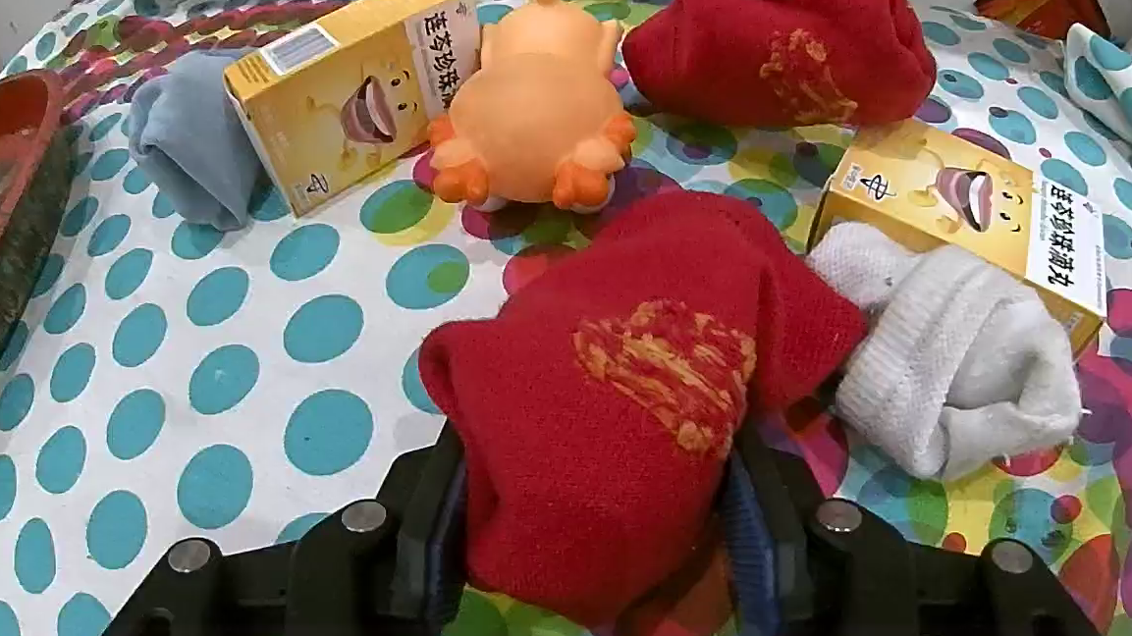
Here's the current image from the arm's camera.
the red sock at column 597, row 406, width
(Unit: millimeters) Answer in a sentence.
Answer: Edge to edge, the red sock at column 597, row 406 spans 47 mm.
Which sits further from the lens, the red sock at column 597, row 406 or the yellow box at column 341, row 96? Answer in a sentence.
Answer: Comparing how far the yellow box at column 341, row 96 and the red sock at column 597, row 406 are from the camera, the farther is the yellow box.
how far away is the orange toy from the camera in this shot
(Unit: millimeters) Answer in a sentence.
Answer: The distance between the lens and the orange toy is 155 mm.
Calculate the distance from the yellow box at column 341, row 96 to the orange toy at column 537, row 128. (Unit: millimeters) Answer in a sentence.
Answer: The real-world distance between the yellow box at column 341, row 96 and the orange toy at column 537, row 128 is approximately 71 mm.
